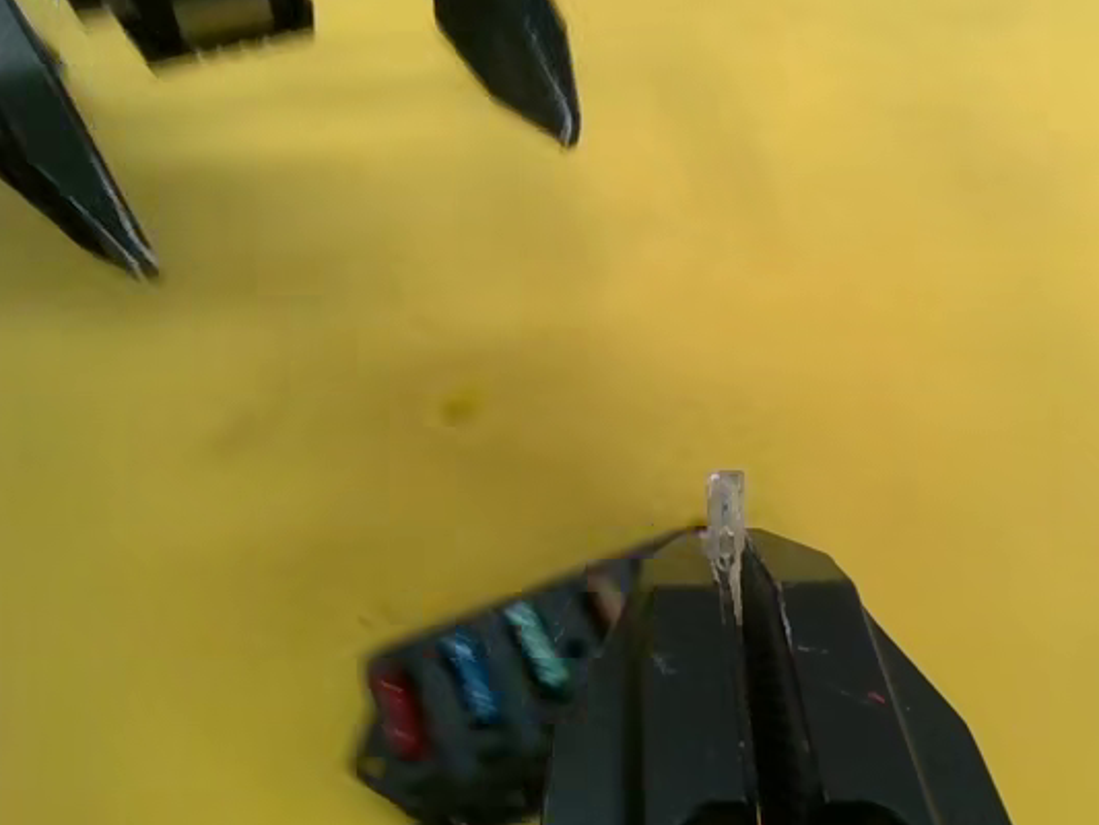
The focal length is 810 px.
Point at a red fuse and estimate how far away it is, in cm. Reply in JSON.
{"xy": [394, 689], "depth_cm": 17.8}
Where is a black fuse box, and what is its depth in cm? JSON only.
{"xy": [473, 694], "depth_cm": 17.5}
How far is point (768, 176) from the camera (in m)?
0.29
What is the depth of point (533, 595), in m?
0.19
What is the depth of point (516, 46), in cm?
17.1
